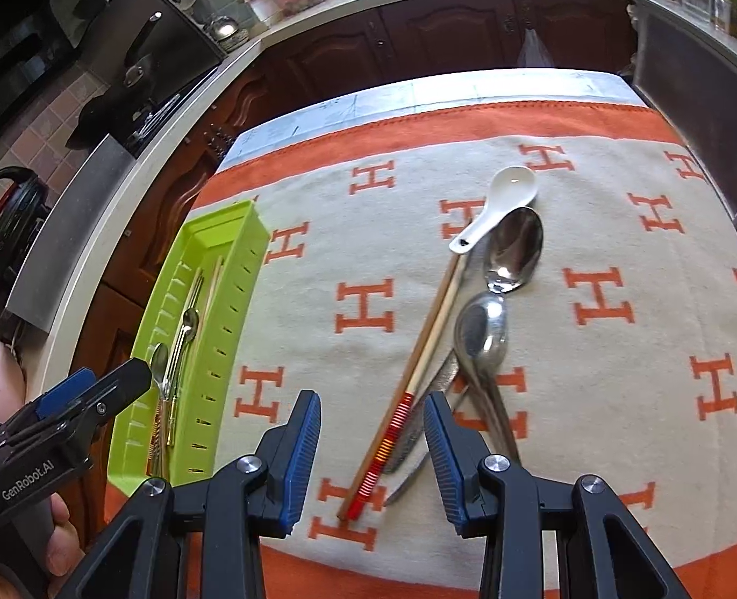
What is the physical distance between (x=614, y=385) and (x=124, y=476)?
0.425 m

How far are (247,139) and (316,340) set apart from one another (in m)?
0.459

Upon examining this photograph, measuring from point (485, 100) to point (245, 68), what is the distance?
70.0 centimetres

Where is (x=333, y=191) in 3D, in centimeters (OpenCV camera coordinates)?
(-3.8, -11.5, 33.7)

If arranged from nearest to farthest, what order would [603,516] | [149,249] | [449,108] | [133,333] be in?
[603,516]
[449,108]
[133,333]
[149,249]

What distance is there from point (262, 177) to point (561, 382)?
0.413m

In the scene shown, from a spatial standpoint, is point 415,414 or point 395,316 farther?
point 395,316

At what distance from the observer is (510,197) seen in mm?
247

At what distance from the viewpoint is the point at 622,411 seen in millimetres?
151

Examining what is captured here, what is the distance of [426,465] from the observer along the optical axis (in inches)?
7.16

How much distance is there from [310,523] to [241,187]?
1.355 feet

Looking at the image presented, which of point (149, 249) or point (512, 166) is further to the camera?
point (149, 249)

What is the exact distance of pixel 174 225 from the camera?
21.37 inches

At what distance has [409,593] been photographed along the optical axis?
0.141 metres

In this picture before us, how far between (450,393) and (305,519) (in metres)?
0.133

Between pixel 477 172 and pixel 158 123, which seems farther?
pixel 158 123

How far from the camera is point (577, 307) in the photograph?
0.193m

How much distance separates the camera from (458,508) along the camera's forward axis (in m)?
0.066

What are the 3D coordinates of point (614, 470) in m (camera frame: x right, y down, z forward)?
(0.147, 0.098, 0.136)

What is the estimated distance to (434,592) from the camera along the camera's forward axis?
137 mm

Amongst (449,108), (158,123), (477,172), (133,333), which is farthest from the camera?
(158,123)

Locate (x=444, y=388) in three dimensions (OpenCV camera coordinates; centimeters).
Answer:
(4.9, 5.6, 20.1)

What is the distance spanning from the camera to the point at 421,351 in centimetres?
21.7
